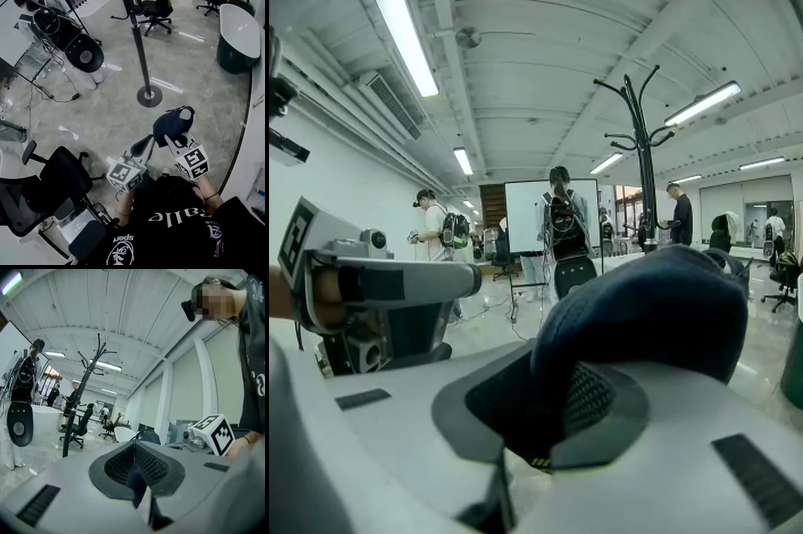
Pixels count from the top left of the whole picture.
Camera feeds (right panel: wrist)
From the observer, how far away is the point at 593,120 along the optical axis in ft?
6.809

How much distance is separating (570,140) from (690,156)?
317.4 centimetres

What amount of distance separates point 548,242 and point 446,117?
2.714 m

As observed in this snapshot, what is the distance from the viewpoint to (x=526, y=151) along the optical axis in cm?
351.3

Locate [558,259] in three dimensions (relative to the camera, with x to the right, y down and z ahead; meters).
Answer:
(0.153, -0.051, 1.175)

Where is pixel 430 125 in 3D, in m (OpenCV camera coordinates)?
(-1.631, -2.120, 1.909)

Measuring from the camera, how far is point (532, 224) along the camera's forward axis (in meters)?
1.749

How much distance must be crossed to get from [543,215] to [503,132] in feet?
8.566

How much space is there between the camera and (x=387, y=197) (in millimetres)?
2617

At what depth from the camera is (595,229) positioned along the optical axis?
5.693ft

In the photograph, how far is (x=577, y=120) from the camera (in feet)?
7.269

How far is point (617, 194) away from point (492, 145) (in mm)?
3278

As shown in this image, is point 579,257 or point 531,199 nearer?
point 579,257

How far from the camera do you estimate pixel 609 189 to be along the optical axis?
3972 millimetres

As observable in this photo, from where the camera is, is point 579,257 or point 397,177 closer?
point 579,257

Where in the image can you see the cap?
(655,312)

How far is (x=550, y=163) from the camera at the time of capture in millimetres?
3897

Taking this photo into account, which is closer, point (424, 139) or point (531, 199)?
point (531, 199)
